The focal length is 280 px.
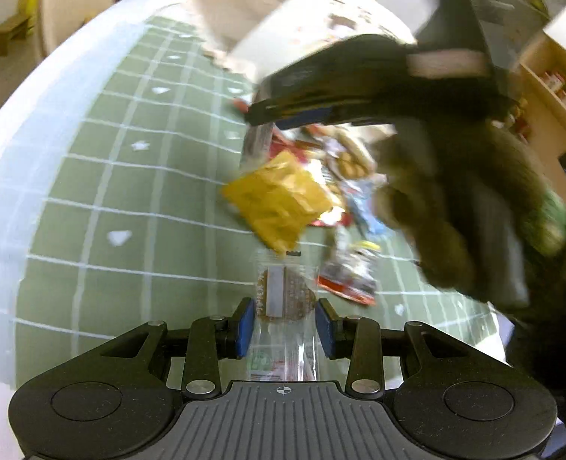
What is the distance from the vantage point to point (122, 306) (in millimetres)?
160

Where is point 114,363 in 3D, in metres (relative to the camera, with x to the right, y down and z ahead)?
(-0.047, 0.037, 0.061)

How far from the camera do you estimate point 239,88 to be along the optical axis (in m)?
0.358

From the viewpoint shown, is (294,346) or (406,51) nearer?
(406,51)

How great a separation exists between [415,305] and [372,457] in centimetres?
33.4

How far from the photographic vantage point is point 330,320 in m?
0.108

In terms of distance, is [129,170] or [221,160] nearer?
[129,170]

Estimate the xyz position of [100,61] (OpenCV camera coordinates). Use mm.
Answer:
(-232, -218, 252)

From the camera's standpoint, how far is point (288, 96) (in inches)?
5.16

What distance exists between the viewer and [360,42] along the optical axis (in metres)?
0.105

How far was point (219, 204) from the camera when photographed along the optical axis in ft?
0.806

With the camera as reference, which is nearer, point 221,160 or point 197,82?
point 221,160

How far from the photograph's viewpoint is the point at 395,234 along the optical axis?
1.240 ft

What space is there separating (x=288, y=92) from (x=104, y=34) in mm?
386

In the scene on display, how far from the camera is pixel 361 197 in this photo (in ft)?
1.205

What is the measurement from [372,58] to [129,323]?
0.670 ft

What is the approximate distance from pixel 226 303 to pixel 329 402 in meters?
0.157
